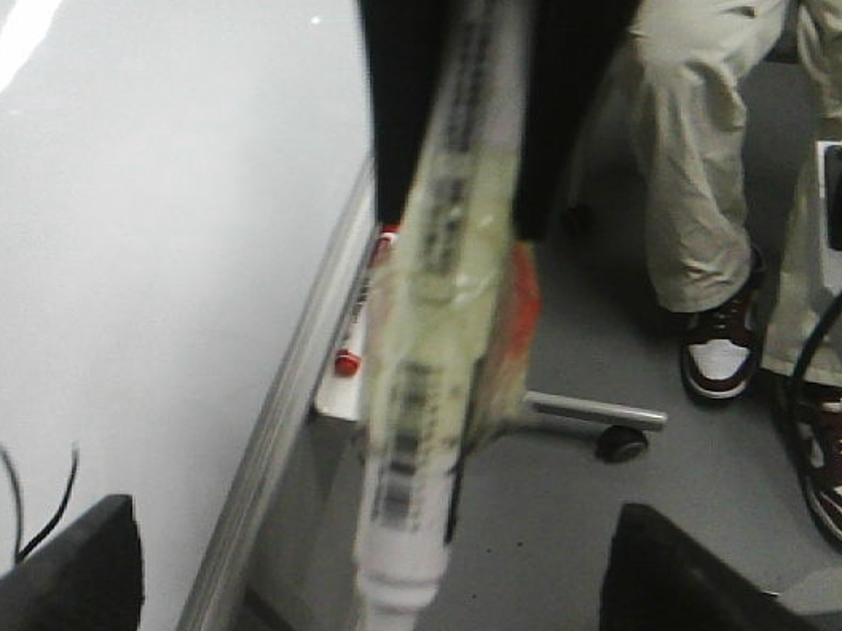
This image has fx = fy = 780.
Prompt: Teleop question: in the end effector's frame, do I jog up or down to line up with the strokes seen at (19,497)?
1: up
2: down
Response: 2

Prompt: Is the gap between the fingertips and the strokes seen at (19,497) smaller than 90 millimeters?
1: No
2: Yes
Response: 1

